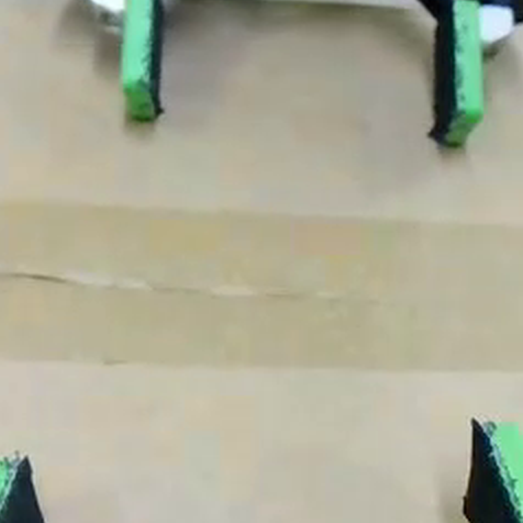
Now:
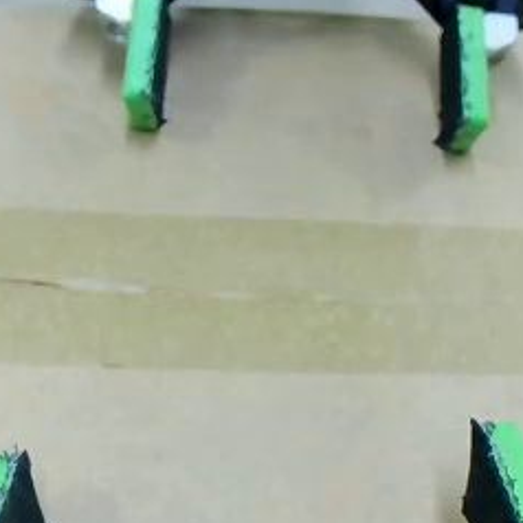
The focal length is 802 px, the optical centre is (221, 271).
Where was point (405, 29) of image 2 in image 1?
[402, 18]
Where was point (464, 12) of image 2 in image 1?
[459, 4]
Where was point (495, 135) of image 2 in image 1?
[491, 127]
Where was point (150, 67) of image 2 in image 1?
[146, 55]
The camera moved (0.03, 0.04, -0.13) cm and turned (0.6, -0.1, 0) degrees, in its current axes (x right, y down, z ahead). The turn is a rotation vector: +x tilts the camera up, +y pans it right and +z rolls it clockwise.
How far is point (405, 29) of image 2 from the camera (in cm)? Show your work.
Same point in image 1: (402, 18)
Lens distortion: too large to triangulate
Depth: about 26.8 cm
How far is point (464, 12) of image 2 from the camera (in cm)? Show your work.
Same point in image 1: (459, 4)
Lens distortion: too large to triangulate
Depth: about 21.8 cm
